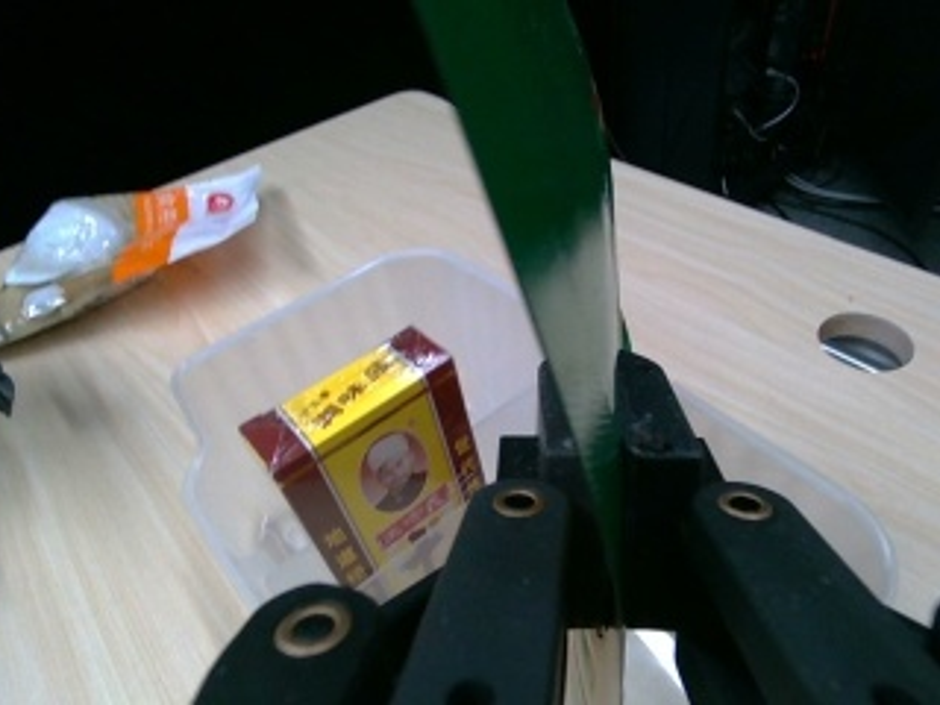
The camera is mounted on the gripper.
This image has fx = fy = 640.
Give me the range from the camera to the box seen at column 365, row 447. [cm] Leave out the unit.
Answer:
17.9
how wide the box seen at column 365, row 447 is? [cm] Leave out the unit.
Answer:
5.6
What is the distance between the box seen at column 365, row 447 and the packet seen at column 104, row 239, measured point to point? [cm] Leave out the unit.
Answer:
38.9
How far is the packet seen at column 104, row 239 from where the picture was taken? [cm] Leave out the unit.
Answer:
45.1
